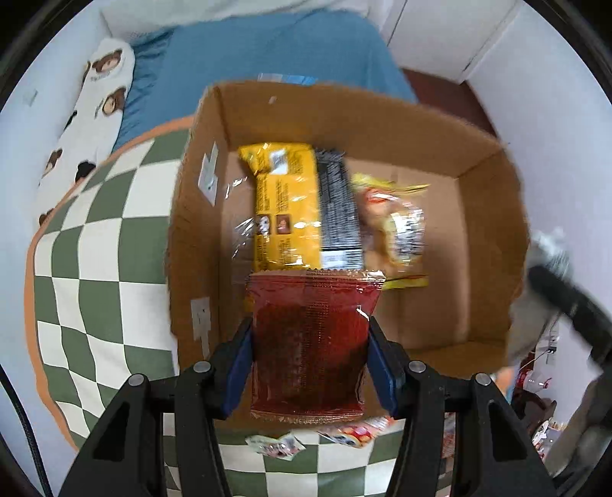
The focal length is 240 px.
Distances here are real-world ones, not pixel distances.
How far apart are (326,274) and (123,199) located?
271 millimetres

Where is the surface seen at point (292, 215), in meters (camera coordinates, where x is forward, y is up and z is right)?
(0.201, 0.039, -0.014)

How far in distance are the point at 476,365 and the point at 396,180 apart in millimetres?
232

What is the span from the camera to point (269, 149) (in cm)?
20.4

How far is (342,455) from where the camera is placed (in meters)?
0.243

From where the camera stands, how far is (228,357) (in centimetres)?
8.4

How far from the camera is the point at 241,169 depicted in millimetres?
231

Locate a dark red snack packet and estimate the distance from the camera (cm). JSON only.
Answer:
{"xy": [310, 344], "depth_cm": 9.7}

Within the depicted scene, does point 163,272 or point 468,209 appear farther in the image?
point 468,209

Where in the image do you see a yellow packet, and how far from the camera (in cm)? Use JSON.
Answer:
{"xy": [285, 210], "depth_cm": 19.9}

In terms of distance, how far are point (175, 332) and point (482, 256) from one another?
1.118 ft

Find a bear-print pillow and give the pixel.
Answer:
(95, 114)

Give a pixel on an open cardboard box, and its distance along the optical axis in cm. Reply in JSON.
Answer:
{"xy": [268, 114], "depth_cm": 18.0}

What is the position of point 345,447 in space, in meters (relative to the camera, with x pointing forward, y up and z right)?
(0.243, -0.256, 0.050)

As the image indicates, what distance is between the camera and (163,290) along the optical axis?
0.689 ft

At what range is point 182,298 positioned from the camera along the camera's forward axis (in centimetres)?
13.5

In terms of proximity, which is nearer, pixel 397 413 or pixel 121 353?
pixel 397 413

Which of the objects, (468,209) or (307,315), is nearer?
(307,315)

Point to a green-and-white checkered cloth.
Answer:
(106, 236)

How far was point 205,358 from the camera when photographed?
0.167 metres

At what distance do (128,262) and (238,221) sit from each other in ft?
0.451

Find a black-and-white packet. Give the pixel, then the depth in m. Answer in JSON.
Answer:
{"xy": [340, 214], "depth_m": 0.213}

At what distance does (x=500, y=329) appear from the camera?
211 mm
